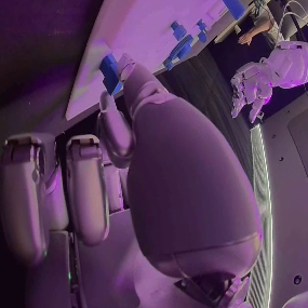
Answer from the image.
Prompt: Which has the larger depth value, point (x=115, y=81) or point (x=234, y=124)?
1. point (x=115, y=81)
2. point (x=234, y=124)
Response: 2

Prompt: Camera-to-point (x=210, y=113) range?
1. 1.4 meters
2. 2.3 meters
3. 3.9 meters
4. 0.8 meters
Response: 1

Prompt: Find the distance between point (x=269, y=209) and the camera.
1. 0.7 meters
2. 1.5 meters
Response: 2

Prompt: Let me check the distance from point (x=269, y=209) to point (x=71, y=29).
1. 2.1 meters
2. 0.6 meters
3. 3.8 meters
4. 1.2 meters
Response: 1

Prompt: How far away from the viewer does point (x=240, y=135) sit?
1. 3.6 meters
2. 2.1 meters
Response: 2

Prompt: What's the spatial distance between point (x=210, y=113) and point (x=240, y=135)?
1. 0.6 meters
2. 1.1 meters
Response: 2

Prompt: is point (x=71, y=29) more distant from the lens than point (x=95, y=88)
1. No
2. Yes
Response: 1

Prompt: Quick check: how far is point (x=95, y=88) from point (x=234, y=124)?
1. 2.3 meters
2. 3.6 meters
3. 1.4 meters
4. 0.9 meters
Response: 1

